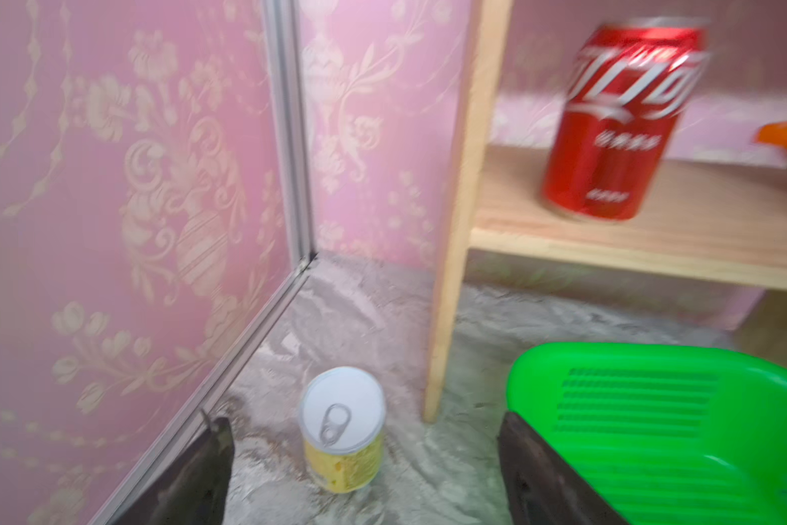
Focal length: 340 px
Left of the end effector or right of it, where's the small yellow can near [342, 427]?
Left
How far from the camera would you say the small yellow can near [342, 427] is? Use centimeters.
About 28.1 cm
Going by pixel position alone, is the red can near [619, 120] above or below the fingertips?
Above
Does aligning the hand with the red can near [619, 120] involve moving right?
Yep
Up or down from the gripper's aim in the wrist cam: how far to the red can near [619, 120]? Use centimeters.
Up 5.6 cm
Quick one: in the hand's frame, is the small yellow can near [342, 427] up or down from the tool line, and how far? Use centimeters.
Down 17.0 cm
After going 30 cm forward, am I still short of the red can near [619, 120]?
Nope
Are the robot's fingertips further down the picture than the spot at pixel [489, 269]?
Yep
